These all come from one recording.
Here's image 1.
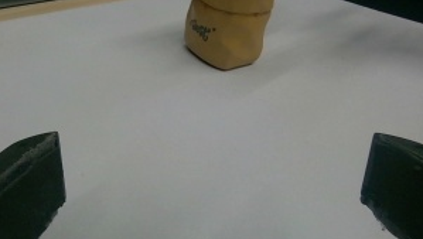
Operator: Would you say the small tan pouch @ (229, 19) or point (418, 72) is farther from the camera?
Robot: point (418, 72)
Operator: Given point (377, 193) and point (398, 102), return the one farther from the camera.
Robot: point (398, 102)
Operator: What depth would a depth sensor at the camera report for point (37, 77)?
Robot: approximately 25.2 cm
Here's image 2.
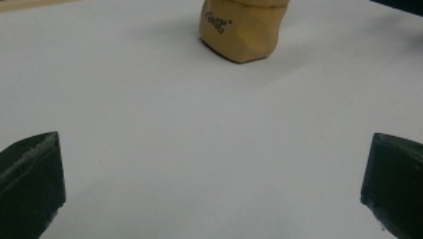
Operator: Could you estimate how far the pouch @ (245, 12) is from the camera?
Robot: approximately 28.0 cm
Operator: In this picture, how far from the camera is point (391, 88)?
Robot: approximately 32.9 cm
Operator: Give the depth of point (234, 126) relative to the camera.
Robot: approximately 23.5 cm
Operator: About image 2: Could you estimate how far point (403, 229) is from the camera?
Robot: approximately 7.5 cm
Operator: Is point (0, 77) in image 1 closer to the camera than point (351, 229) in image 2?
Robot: no
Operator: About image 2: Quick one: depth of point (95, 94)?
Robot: approximately 23.7 cm
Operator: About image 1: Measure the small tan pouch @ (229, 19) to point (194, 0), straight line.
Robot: approximately 4.8 cm
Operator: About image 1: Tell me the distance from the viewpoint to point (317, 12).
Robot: approximately 51.7 cm
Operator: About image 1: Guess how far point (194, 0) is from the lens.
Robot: approximately 30.1 cm
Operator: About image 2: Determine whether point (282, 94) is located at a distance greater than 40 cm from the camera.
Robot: no
